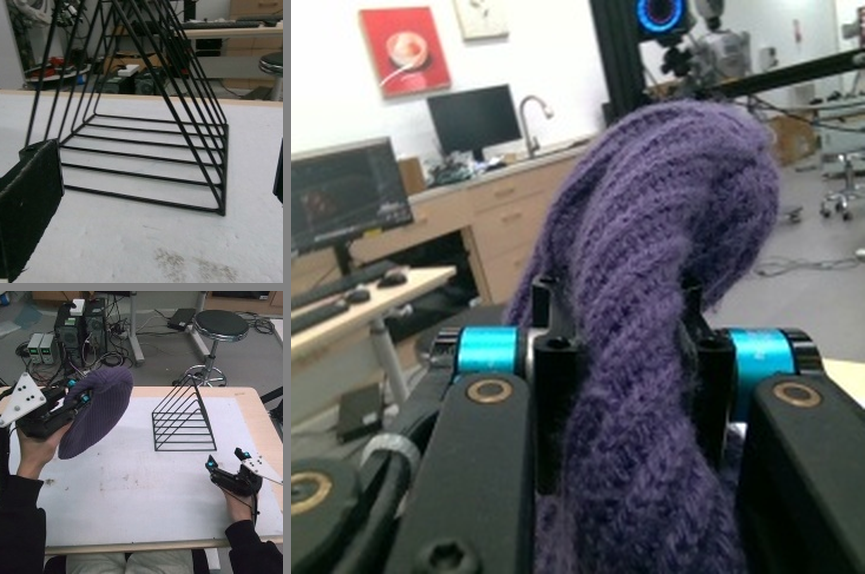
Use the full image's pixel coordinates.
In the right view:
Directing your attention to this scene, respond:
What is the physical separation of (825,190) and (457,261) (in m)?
3.043

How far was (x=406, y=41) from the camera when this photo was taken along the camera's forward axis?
325.5cm

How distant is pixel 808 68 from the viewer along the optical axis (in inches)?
42.52

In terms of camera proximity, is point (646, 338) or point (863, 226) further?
point (863, 226)

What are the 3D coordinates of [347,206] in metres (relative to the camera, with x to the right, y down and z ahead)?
(-0.818, -0.284, 1.808)

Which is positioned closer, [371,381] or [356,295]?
[356,295]

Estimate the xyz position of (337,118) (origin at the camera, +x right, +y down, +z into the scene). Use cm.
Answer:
(-141.2, -99.0, 298.9)

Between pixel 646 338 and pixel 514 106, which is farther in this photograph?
pixel 514 106

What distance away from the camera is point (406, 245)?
2.619 m

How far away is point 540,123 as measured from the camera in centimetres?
387.2

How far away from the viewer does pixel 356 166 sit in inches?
71.89

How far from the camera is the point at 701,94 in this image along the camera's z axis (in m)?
1.275

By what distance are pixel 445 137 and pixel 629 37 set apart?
2.185 metres

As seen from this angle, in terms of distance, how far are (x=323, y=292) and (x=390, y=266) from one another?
26.2 cm

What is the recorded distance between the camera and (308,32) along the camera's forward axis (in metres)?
2.865

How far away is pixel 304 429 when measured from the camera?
230.6 centimetres

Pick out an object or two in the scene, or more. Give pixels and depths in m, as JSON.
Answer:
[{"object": "purple knitted wool hat", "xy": [653, 312], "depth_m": 0.080}]

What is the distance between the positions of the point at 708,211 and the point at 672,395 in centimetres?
3.2
